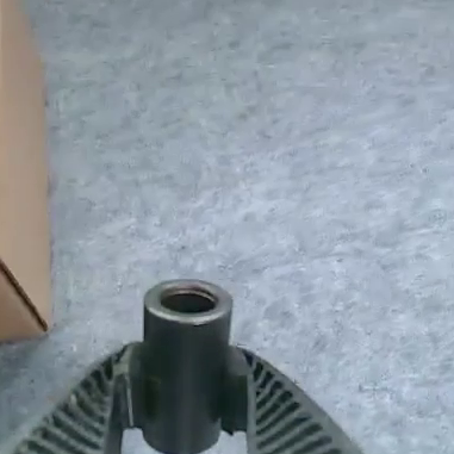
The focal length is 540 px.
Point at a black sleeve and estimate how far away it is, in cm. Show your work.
Location: (187, 333)
Endpoints: (129, 367), (244, 367)
Size in pixels = 244 − 129 = 115 px
Actual size ≈ 2.5 cm
Depth = focal length × actual size ÷ size in pixels = 540 × 2.5 ÷ 115 = 11.7 cm
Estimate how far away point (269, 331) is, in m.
0.225
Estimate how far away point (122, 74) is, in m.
0.324
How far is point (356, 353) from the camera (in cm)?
21.8
